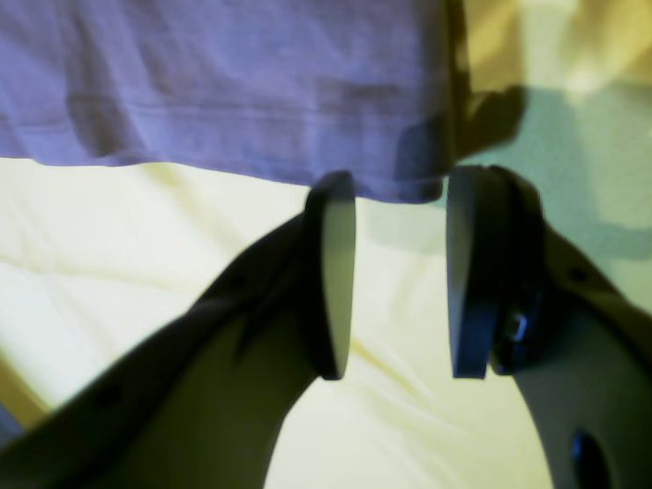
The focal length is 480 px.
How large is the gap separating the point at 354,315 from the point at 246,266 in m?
0.126

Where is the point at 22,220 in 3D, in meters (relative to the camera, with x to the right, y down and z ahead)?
(-0.172, -0.014, 0.312)

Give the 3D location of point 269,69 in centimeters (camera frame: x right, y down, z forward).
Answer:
(-1.8, -5.9, 16.7)

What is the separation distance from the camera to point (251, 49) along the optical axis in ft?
0.548

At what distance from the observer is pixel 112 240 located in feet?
0.907

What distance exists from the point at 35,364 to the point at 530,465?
0.389m

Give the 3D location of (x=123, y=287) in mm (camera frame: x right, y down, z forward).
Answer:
(-112, 24, 297)

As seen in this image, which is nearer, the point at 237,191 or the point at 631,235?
the point at 631,235

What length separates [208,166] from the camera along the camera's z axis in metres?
0.204

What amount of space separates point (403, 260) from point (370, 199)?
27mm

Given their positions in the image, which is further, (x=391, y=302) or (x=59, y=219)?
(x=59, y=219)

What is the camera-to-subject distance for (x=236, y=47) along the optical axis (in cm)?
16.9

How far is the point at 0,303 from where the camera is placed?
15.51 inches

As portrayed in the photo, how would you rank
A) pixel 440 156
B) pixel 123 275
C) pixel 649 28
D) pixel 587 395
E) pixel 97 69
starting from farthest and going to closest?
pixel 123 275 > pixel 97 69 > pixel 440 156 > pixel 649 28 > pixel 587 395

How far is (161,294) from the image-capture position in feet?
0.924

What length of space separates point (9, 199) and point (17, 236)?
0.093ft

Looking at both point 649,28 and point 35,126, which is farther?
point 35,126

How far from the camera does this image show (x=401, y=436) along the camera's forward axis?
247mm

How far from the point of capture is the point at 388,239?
184 millimetres

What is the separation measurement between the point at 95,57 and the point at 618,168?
0.197m

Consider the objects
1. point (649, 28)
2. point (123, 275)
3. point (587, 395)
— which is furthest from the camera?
point (123, 275)

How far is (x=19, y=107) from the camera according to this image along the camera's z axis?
24.9 centimetres

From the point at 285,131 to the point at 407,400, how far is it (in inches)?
5.40
